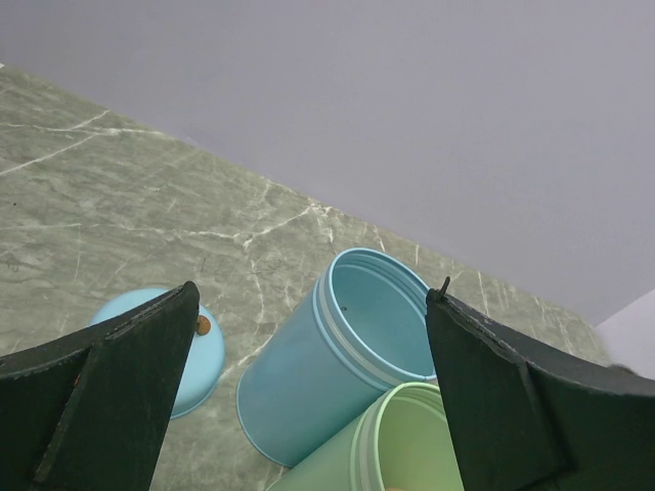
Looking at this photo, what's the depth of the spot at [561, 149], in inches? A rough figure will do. 24 in.
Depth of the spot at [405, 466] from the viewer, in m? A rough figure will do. 0.27 m.
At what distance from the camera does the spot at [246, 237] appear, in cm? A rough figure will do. 48 cm.
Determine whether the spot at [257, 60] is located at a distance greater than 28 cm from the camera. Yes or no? Yes.
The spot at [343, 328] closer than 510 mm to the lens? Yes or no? Yes.
